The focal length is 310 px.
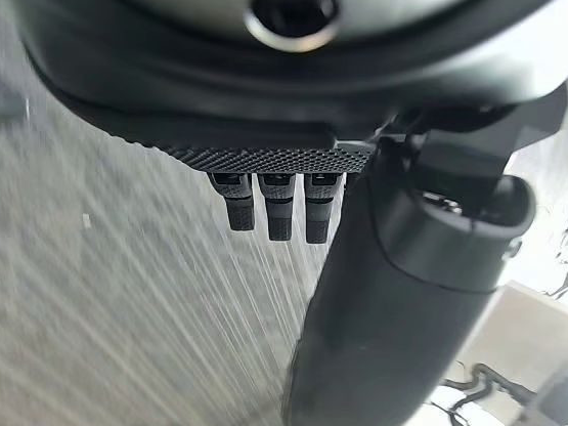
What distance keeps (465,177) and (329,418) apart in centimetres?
7.0

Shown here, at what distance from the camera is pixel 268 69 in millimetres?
51

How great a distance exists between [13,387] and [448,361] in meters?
0.859

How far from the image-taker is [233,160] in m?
0.091

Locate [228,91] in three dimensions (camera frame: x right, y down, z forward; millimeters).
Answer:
(-9, -20, 54)

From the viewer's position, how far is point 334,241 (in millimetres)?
73

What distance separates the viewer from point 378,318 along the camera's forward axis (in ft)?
0.212

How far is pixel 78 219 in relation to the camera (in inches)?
23.15

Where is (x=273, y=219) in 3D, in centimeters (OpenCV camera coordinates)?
(-0.6, 0.4, 18.7)

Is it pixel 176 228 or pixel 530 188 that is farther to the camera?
pixel 176 228

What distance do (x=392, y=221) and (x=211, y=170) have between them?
62 mm

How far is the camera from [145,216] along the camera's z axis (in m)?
0.651

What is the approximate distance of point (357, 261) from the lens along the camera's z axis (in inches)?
2.54

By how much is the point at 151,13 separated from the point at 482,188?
63 mm

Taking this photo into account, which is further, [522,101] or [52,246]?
[52,246]

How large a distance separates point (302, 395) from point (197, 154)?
0.073 m

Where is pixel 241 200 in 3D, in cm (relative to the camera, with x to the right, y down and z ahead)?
(-2.0, -0.6, 15.2)

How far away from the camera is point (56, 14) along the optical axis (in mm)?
47

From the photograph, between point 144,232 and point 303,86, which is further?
point 144,232

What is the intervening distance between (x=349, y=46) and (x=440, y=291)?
4.7 centimetres

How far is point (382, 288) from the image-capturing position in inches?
2.44
